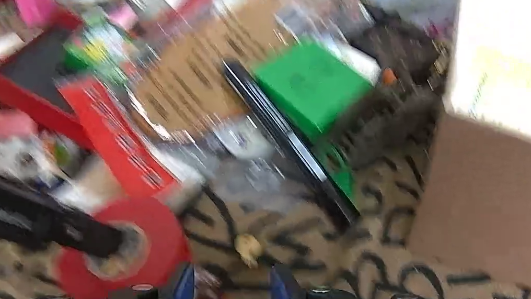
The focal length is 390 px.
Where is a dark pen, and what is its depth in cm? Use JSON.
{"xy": [333, 201], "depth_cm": 22.6}
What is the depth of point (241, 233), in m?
0.236
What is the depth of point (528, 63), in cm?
13.4
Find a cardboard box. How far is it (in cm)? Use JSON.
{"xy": [519, 201], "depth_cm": 13.6}
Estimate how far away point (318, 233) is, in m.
0.227
